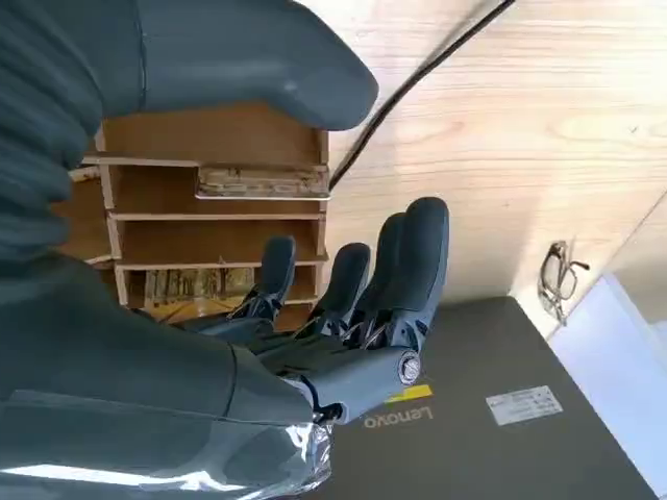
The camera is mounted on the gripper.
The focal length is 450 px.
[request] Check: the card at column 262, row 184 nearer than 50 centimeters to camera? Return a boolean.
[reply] true
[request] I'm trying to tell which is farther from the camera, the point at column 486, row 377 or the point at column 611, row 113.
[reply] In this photo, of the point at column 486, row 377 and the point at column 611, row 113, the more distant one is the point at column 486, row 377.
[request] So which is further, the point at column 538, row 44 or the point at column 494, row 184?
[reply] Of the point at column 538, row 44 and the point at column 494, row 184, the more remote from the camera is the point at column 494, row 184.
